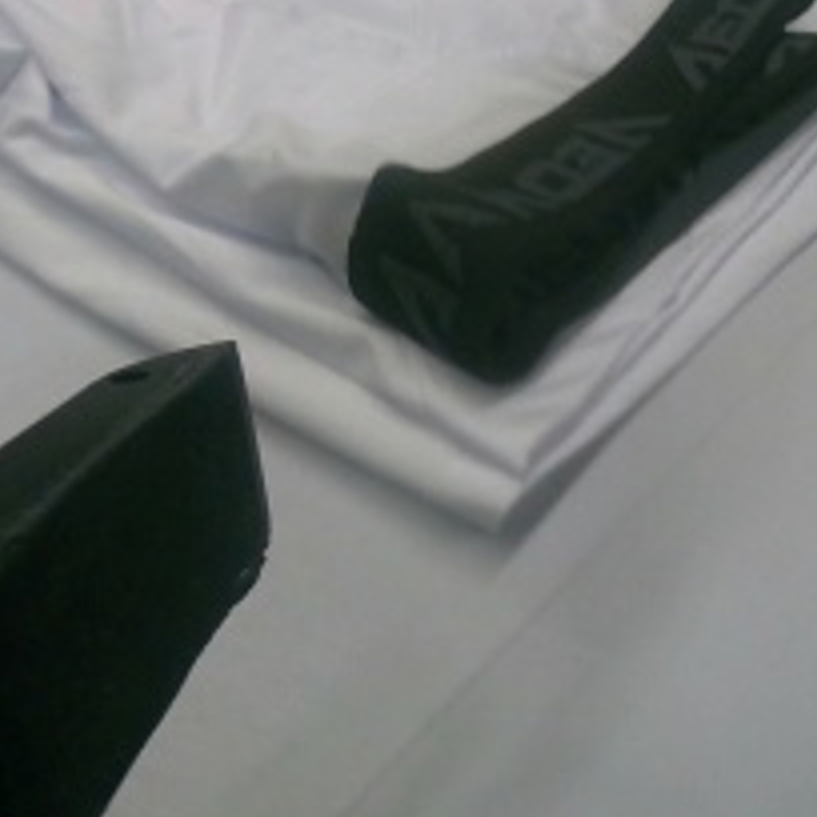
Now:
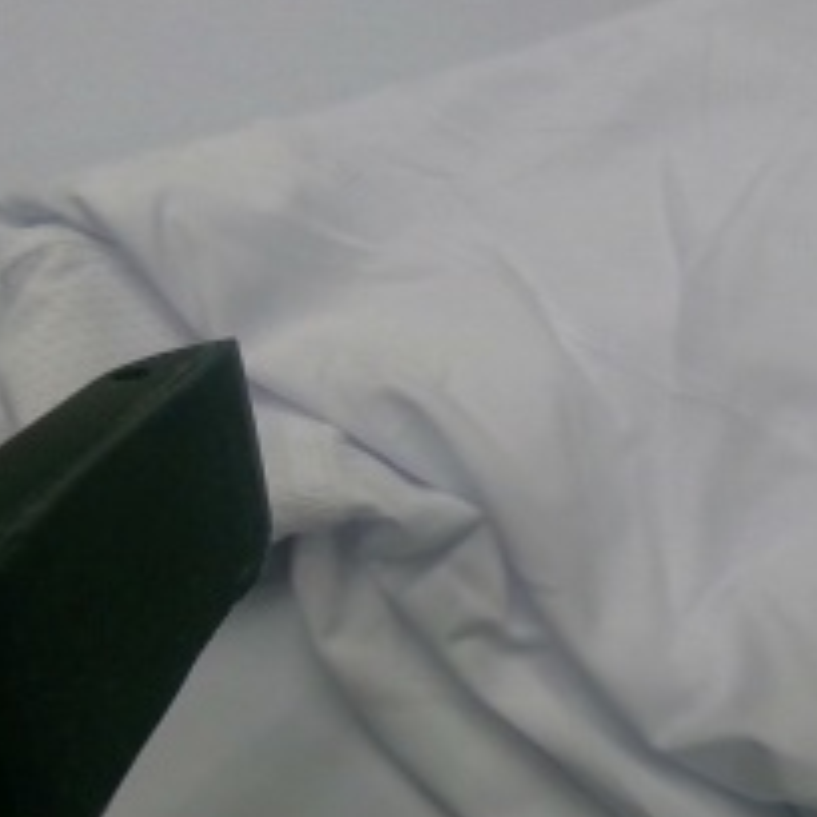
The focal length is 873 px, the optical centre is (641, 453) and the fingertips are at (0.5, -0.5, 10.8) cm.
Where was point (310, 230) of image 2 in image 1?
out of view
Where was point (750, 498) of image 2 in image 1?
[283, 62]
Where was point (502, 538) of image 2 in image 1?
[40, 61]
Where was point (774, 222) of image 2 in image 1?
out of view
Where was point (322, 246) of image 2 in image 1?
out of view
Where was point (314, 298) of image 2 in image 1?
out of view
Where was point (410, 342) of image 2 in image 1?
out of view
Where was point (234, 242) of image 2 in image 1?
out of view
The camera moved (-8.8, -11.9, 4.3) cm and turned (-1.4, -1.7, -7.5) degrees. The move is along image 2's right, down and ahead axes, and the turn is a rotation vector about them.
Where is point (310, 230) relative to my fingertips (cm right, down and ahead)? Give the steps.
Same point in image 1: out of view, so can't triangulate
Estimated depth ≈ 16.6 cm
Right of the camera = (x − centre x) × depth / focal length = (310 − 641) × 16.6 / 873 = -6.3 cm
Down from the camera = (y − centre y) × depth / focal length = (230 − 453) × 16.6 / 873 = -4.2 cm
From the fingertips = (right, down, depth) − fingertips = (-6.3, -4.2, 16.6) − (0.5, -0.5, 10.8) = (-6.8, -3.7, 5.8) cm
Between the fingers? no
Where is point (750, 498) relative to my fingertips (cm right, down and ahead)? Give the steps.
Same point in image 1: (283, 62)
Lens distortion: small
Without the rotation = (283, 62) rotated by (1.4, 1.7, 7.5) degrees = (364, -1)
Parallax in y = -1 − 498 = -499 px
Pixels from centre = -1 − 453 = -454 px
Depth = (focal length × move down − pixels from centre × move ahead) / parallax = (873 × (-11.9) − (-454) × 4.3) / (-499) = (-10388.7 − (-1952.2)) / (-499) = -8436.5 / (-499) = 16.9 cm
Right of the camera = (x − centre x) × depth / focal length = (750 − 641) × 16.9 / 873 = 2.1 cm
Down from the camera = (y − centre y) × depth / focal length = (498 − 453) × 16.9 / 873 = 0.9 cm
From the fingertips = (right, down, depth) − fingertips = (2.1, 0.9, 16.9) − (0.5, -0.5, 10.8) = (1.6, 1.4, 6.1) cm
Between the fingers? no
